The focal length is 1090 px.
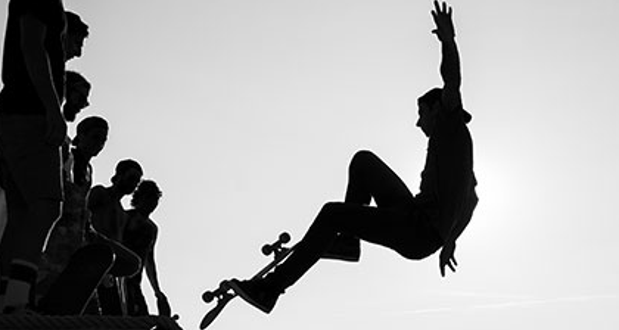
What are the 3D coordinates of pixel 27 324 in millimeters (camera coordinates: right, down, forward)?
(-1231, 702, 4857)

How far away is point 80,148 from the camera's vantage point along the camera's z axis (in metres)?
6.96

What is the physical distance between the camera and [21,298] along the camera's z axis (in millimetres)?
5176

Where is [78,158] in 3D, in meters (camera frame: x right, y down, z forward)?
(-1.43, -0.04, 6.93)

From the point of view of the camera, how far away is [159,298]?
7928mm

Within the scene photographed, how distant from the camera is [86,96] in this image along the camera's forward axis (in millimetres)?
6483

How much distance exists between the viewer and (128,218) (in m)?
7.74

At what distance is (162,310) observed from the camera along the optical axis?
313 inches

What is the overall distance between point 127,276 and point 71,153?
846mm

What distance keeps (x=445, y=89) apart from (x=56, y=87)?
1961 mm

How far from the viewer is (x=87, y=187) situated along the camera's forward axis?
268 inches

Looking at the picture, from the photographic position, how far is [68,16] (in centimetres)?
607

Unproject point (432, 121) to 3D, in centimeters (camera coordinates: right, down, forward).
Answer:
(67, -24, 587)

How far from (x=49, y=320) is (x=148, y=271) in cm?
309

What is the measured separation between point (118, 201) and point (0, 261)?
2226 mm

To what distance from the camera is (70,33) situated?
6.10m
